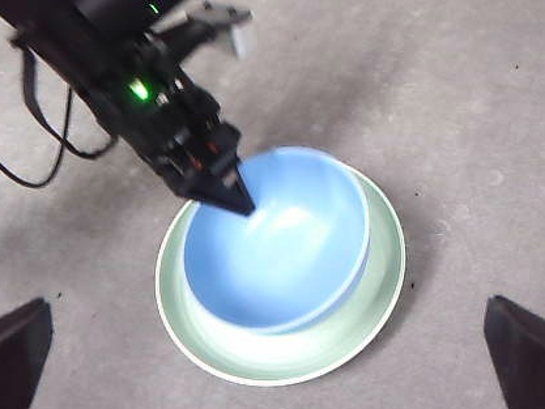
1. Distance from camera to the bowl at pixel (276, 234): does it exceed 300 millimeters?
yes
2. 870 millimeters — is the spot at (492, 188) closer than that to the camera?
yes
3. Estimate the camera's range to the plate at pixel (382, 294). Roughly is fine. Tell me briefly.
About 447 millimeters.
4. I want to know how far the spot at (473, 387) is from the camera. Roughly is fine. Tell me briefly.
405 millimeters or so.
5. How far into the scene is the spot at (3, 276), counting from the camera? Roughly is fine. Tell me briefly.
542 millimeters.
6. the spot at (403, 50) further from lens than the spot at (285, 329)
yes
